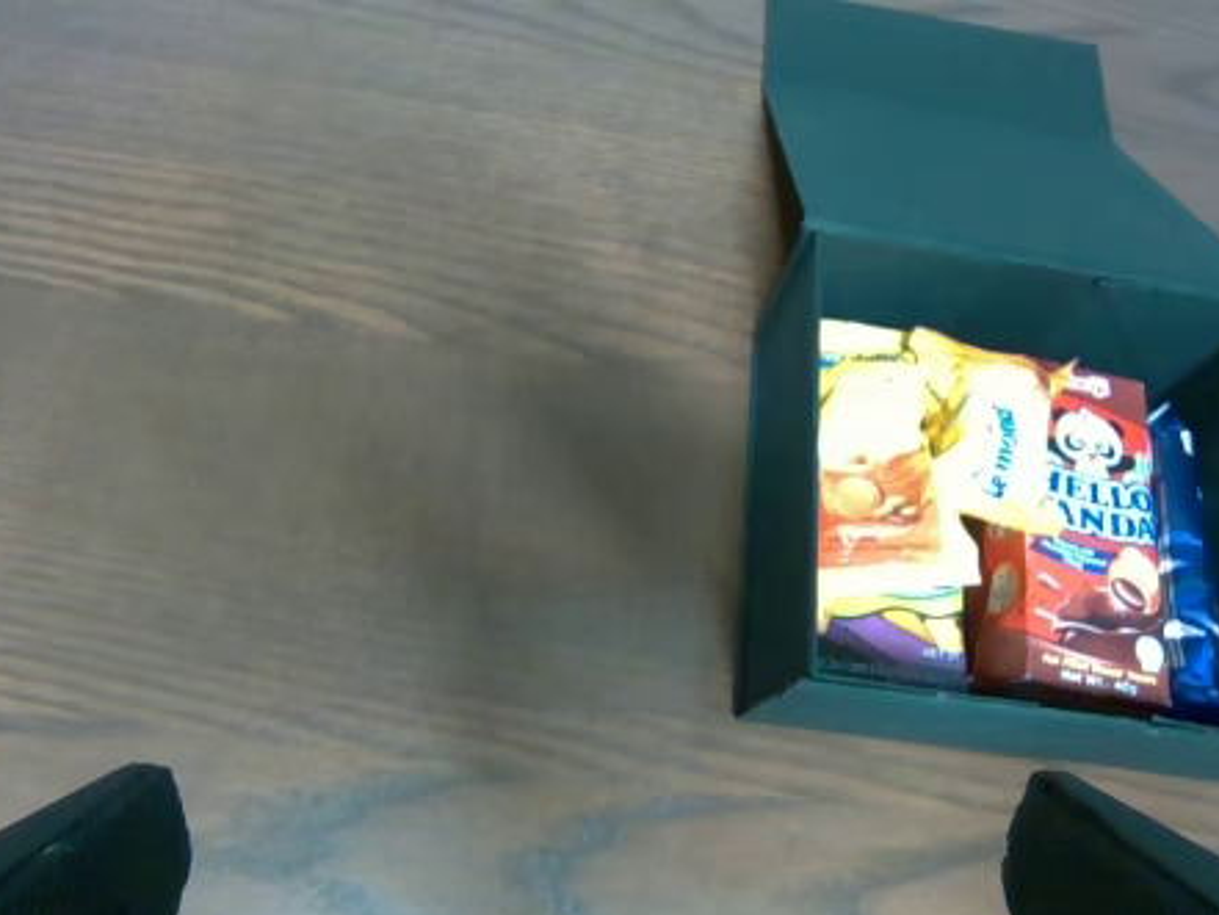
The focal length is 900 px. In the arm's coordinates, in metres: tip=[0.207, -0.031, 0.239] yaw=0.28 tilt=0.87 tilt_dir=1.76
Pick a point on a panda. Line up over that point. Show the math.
Panda: at (1084, 432)
Where the gripper would land: (506, 868)
Gap right in the image ≈ 0.225 m
Gap up in the image ≈ 0.166 m
Image right, in the arm's axes = (cos(yaw), sin(yaw)) = (cos(0.28), sin(0.28)) = (0.961, 0.276)
Image up, in the arm's axes = (-sin(yaw), cos(yaw)) = (-0.276, 0.961)
Move = gap right * image right + gap up * image up = 0.225 * (0.961, 0.276) + 0.166 * (-0.276, 0.961) = (0.170, 0.222) m
New position = tip + move = (0.207, -0.031) + (0.170, 0.222) = (0.377, 0.191) m
Distance to move = sqrt(0.170^2 + 0.222^2) = 0.280 m
Lined up before the move (within 0.02 m)? 0.280 >= 0.02, so no
